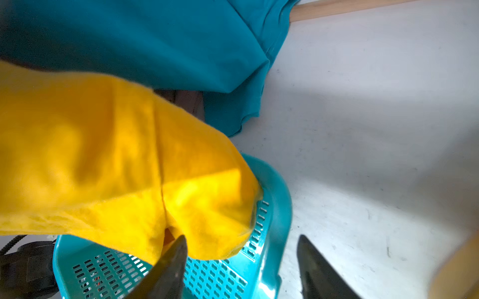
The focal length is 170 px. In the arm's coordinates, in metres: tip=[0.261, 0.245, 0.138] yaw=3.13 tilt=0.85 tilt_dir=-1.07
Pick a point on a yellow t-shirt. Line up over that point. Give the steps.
Yellow t-shirt: at (115, 169)
Where the gripper would land: (292, 217)
Error right in the picture ≈ -0.042 m
Error up in the picture ≈ 0.036 m
Picture right, in the arm's axes = (cos(yaw), sin(yaw)) = (cos(3.13), sin(3.13)) = (-1.000, 0.012)
Picture up, in the arm's axes = (-sin(yaw), cos(yaw)) = (-0.012, -1.000)
Move = error right × picture right + error up × picture up = -0.042 × (-1.000, 0.012) + 0.036 × (-0.012, -1.000) = (0.042, -0.037) m
New position = tip + move = (0.261, 0.245) + (0.042, -0.037) = (0.303, 0.208) m
Distance to move = √(0.042² + (-0.037)²) = 0.056 m
Lined up to begin with (within 0.02 m)? 0.056 ≥ 0.02, so no
